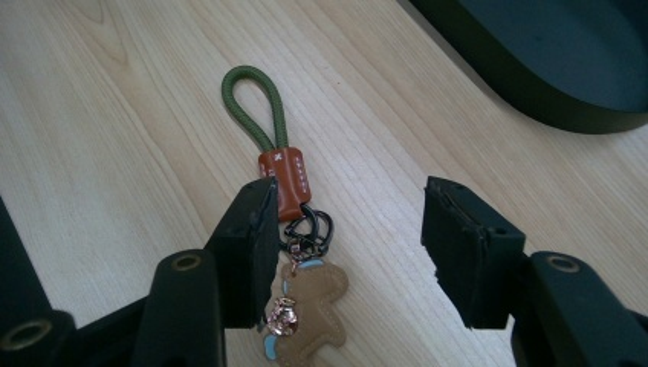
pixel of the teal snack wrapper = Teal snack wrapper not found.
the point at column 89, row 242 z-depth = 186 mm.
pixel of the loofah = Not in this picture.
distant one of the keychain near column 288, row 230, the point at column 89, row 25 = The point at column 89, row 25.
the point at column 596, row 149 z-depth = 201 mm.
